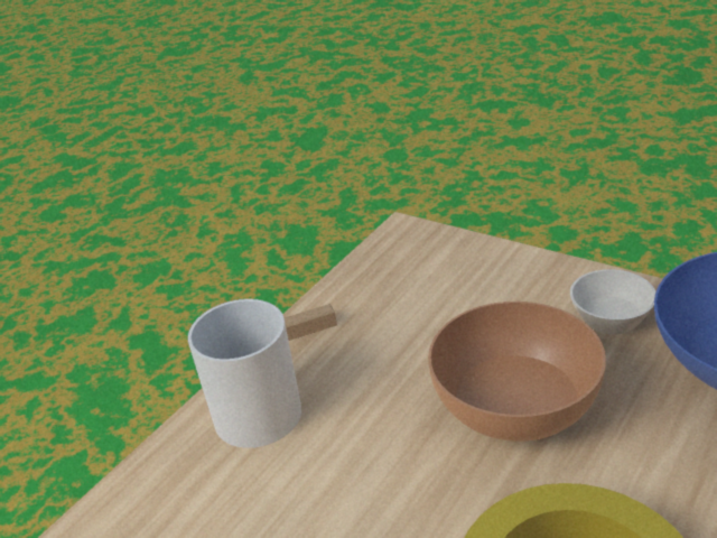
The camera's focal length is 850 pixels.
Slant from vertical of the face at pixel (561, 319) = 6 deg
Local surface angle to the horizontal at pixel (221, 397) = 89 deg
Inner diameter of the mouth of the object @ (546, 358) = 95 millimetres
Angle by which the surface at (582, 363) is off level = 60 deg
